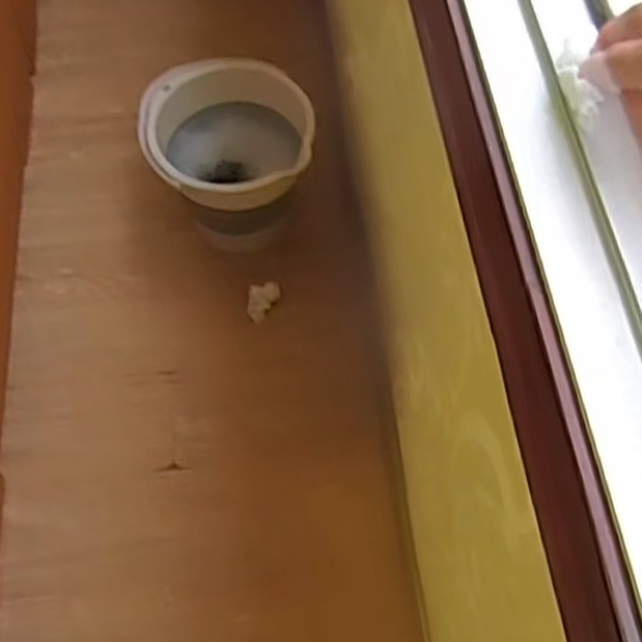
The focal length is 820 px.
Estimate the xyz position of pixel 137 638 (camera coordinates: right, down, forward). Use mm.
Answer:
(-281, 486, 1248)

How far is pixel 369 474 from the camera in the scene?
131.9 cm

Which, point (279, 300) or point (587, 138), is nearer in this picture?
point (587, 138)

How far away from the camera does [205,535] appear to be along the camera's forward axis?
4.320 ft

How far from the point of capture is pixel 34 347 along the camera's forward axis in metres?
1.39

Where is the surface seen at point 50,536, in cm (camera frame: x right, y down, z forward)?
(-43.2, 34.4, 129.7)

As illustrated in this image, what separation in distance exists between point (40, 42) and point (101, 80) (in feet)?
0.61

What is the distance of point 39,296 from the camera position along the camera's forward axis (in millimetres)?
1473

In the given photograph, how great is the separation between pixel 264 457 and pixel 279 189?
0.44m

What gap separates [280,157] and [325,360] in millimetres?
367

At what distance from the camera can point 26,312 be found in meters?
1.45

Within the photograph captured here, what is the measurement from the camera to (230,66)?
1.39m

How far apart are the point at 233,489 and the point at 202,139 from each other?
606mm

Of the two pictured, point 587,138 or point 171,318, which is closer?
point 587,138

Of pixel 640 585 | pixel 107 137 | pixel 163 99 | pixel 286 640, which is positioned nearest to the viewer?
pixel 640 585

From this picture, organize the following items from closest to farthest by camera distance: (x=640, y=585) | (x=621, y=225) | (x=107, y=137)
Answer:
(x=640, y=585) → (x=621, y=225) → (x=107, y=137)

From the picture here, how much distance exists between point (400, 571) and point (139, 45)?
1.29 m

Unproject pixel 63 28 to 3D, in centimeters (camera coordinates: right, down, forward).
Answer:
(-58.9, -66.9, 187.0)

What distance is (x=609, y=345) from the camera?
1.246 feet

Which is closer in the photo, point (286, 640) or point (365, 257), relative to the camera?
point (286, 640)

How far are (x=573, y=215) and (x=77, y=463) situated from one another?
3.605ft

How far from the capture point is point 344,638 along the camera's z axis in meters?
1.22

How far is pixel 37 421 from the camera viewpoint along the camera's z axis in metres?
1.34
